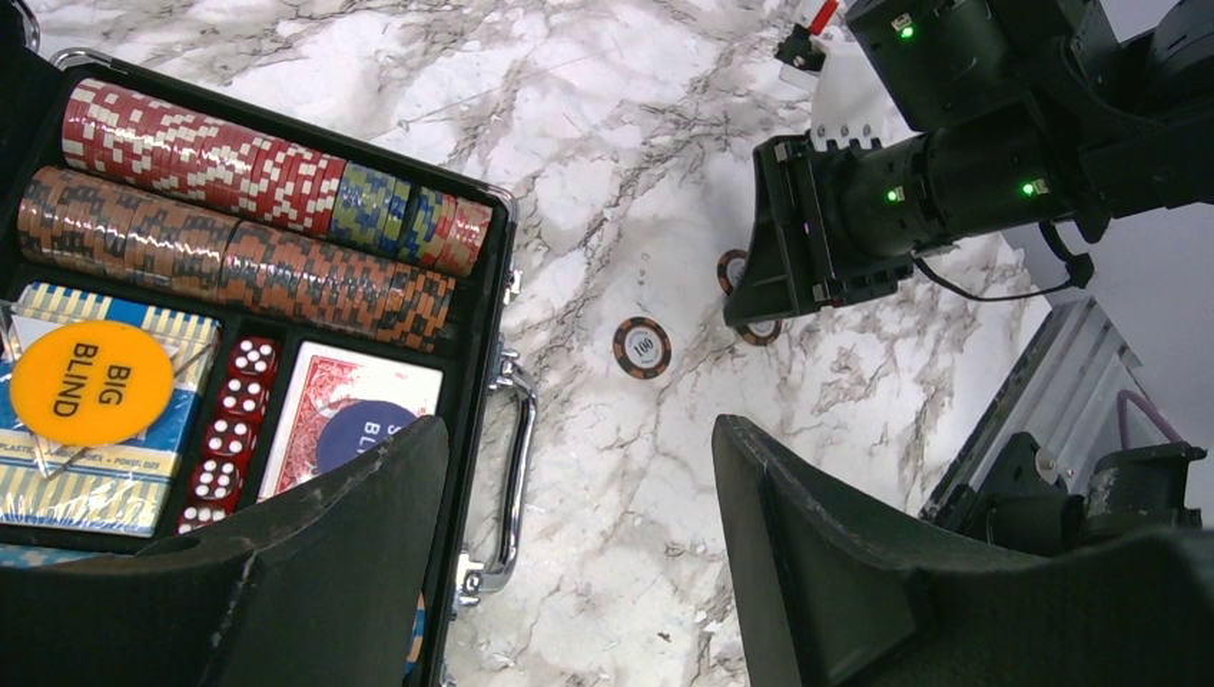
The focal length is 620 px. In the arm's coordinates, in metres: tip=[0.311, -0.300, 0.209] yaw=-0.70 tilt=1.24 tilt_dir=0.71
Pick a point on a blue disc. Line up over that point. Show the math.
Blue disc: at (358, 431)
Where the gripper would land: (431, 501)
Error right in the picture ≈ -0.041 m
Error up in the picture ≈ 0.026 m
Picture right, in the arm's axes = (cos(yaw), sin(yaw)) = (cos(-0.70), sin(-0.70)) = (0.765, -0.644)
Picture up, in the arm's axes = (-sin(yaw), cos(yaw)) = (0.644, 0.765)
Move = error right * picture right + error up * picture up = -0.041 * (0.765, -0.644) + 0.026 * (0.644, 0.765) = (-0.015, 0.046) m
Target = tip + move = (0.311, -0.300) + (-0.015, 0.046) = (0.296, -0.254) m
Length of the move = sqrt((-0.015)^2 + 0.046^2) = 0.048 m
Already lined up (within 0.02 m)? 0.048 >= 0.02, so no
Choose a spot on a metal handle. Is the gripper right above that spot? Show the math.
Metal handle: at (510, 474)
Where the gripper would land: (431, 501)
Error right in the picture ≈ 0.038 m
Error up in the picture ≈ 0.014 m
Picture right, in the arm's axes = (cos(yaw), sin(yaw)) = (cos(-0.70), sin(-0.70)) = (0.765, -0.644)
Picture up, in the arm's axes = (-sin(yaw), cos(yaw)) = (0.644, 0.765)
Move = error right * picture right + error up * picture up = 0.038 * (0.765, -0.644) + 0.014 * (0.644, 0.765) = (0.038, -0.014) m
Target = tip + move = (0.311, -0.300) + (0.038, -0.014) = (0.349, -0.314) m
Length of the move = sqrt(0.038^2 + (-0.014)^2) = 0.040 m
Lined up (within 0.02 m)? 0.040 >= 0.02, so no
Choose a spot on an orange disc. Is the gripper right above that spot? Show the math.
Orange disc: at (89, 381)
Where the gripper would land: (431, 501)
Error right in the picture ≈ -0.139 m
Error up in the picture ≈ 0.035 m
Picture right, in the arm's axes = (cos(yaw), sin(yaw)) = (cos(-0.70), sin(-0.70)) = (0.765, -0.644)
Picture up, in the arm's axes = (-sin(yaw), cos(yaw)) = (0.644, 0.765)
Move = error right * picture right + error up * picture up = -0.139 * (0.765, -0.644) + 0.035 * (0.644, 0.765) = (-0.084, 0.116) m
Target = tip + move = (0.311, -0.300) + (-0.084, 0.116) = (0.227, -0.184) m
Length of the move = sqrt((-0.084)^2 + 0.116^2) = 0.143 m
Lined up (within 0.02 m)? 0.143 >= 0.02, so no
